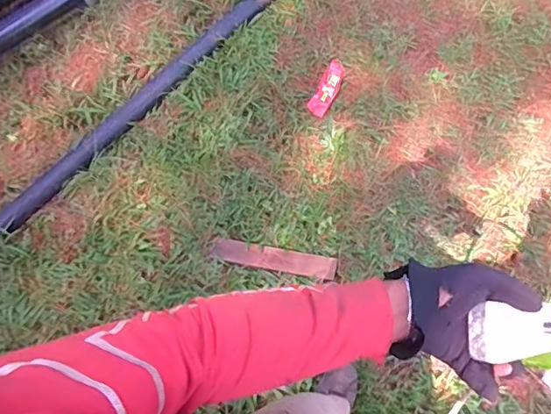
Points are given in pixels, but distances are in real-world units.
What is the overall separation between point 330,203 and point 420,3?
90.0 cm

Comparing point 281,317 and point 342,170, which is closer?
point 281,317

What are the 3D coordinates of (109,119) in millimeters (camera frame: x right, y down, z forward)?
(-612, -322, 1850)

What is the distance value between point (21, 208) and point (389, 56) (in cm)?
141.1

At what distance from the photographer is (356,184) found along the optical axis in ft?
5.239

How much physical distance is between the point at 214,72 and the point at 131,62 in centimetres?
33.0

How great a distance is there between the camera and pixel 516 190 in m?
1.525

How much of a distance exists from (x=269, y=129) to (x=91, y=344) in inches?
55.76

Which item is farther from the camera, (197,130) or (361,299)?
(197,130)

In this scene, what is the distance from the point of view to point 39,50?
2.025 metres

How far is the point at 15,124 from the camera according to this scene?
6.307ft

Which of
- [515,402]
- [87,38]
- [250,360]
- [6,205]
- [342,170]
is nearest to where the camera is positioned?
[250,360]

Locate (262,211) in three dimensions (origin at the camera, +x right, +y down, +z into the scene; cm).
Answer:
(-4.2, 1.6, 159.4)

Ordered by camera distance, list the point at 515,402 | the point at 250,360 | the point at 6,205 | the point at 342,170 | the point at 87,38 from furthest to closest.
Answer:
1. the point at 87,38
2. the point at 6,205
3. the point at 342,170
4. the point at 515,402
5. the point at 250,360

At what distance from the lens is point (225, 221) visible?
1611mm

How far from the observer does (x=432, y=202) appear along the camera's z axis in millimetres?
1557

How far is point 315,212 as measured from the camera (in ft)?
5.172

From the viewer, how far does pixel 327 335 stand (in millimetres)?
440

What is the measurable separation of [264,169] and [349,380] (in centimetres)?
72.0

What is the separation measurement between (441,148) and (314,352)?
1330 millimetres

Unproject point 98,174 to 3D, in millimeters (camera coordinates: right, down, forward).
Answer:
(-620, -116, 1765)

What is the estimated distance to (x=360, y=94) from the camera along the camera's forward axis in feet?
5.618

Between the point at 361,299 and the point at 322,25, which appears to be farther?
the point at 322,25
